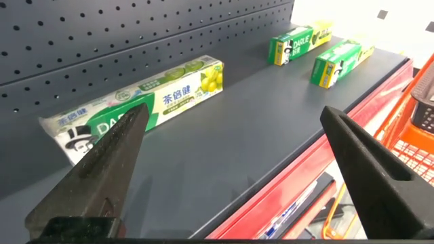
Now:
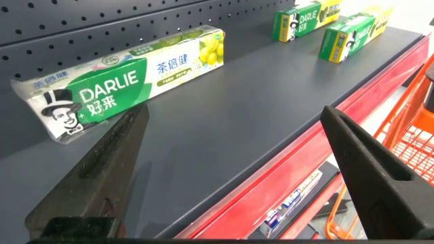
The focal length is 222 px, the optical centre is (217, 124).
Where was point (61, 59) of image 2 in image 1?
[75, 87]
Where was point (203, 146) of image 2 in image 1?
[205, 173]
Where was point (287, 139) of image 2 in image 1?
[278, 167]
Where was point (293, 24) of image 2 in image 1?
[287, 49]
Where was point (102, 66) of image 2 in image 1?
[115, 102]
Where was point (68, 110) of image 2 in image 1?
[87, 141]
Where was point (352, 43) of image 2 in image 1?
[340, 70]
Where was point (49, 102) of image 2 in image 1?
[71, 137]
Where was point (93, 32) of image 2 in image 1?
[103, 61]
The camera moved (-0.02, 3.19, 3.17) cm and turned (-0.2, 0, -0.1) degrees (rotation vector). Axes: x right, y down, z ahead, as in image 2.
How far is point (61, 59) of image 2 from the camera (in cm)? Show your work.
In image 1: (75, 87)
Lens distortion: small
Without the rotation = (75, 87) rotated by (0.2, 0, 0.1) degrees = (75, 86)
Disparity in y = 86 - 59 = 27 px
Pixels from centre = 86 - 124 = -38 px
Depth = (focal length * move down - pixels from centre * move ahead) / disparity = (222 * 3.19 - (-38) * 3.17) / 27 = (708.18 - (-120.46)) / 27 = 828.64 / 27 = 30.7 cm
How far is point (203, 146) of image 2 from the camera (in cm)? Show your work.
In image 1: (205, 173)
Lens distortion: small
Without the rotation = (205, 173) rotated by (0.2, 0, 0.1) degrees = (205, 172)
Disparity in y = 172 - 146 = 26 px
Pixels from centre = 172 - 124 = 48 px
Depth = (focal length * move down - pixels from centre * move ahead) / disparity = (222 * 3.19 - 48 * 3.17) / 26 = (708.18 - 152.16) / 26 = 556.02 / 26 = 21.4 cm
